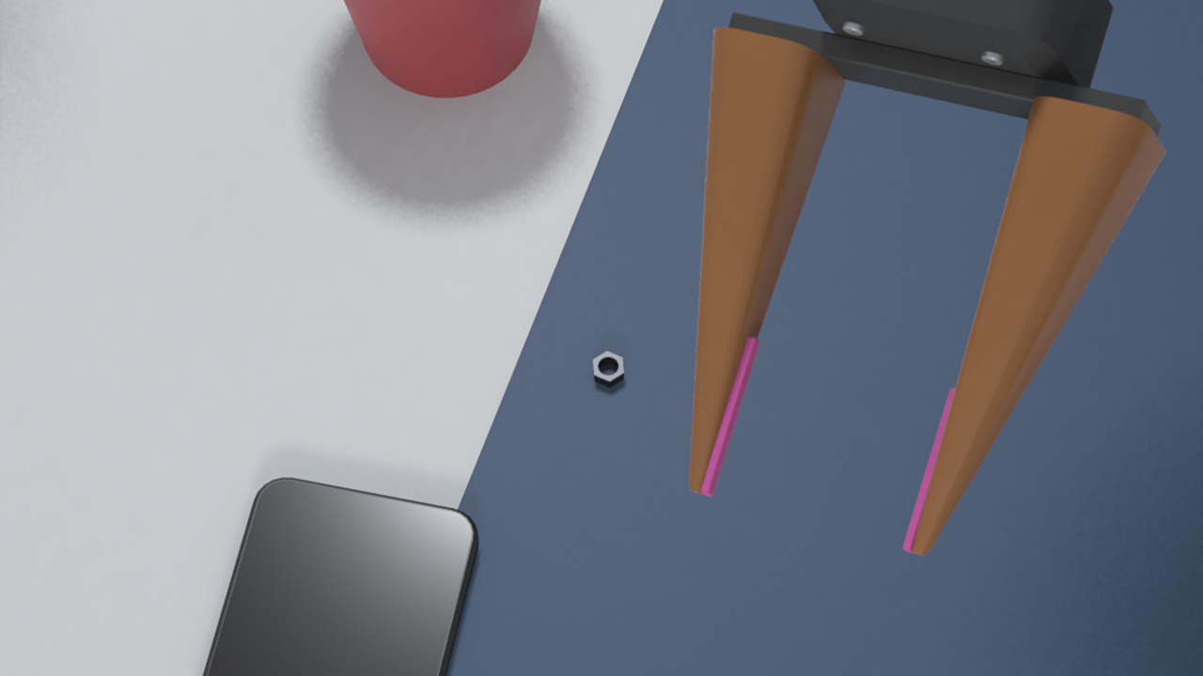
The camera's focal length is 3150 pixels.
### Quick one: depth of the point at <461, 522>? Use cm. A rough figure will do.
around 99 cm

### Could you estimate how far the nut @ <608, 360> is from the camera? Use cm. A rough figure will do.
around 102 cm

### Between the point at <416, 503> and the point at <754, 166>, which is further from where the shot was taken?
the point at <416, 503>

### Let me check the distance from the nut @ <608, 360> to the point at <754, 166>. Use cm. A rough figure will do.
around 29 cm

### Give me the range from the camera to the point at <142, 644>. Use cm. A rough figure will do.
around 98 cm

### Tell me how far it is between the point at <461, 522> and the point at <142, 644>. Use cm. A rough figure will do.
around 11 cm

